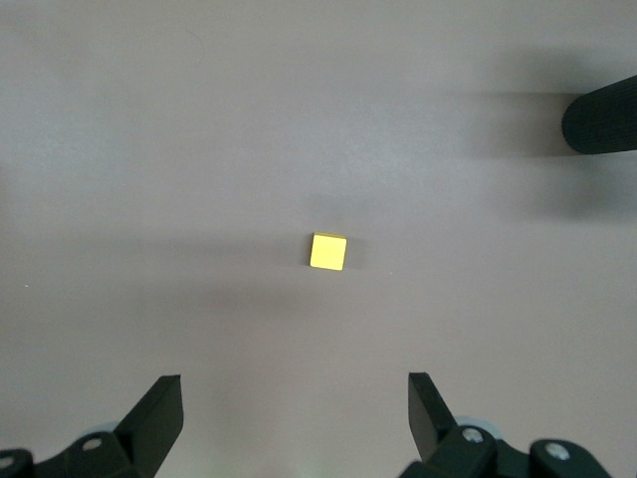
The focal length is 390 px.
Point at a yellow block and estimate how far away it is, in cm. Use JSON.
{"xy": [328, 252], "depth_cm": 59.0}
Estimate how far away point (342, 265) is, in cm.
59.0
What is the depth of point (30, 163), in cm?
61.6
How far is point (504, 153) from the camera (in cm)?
61.1
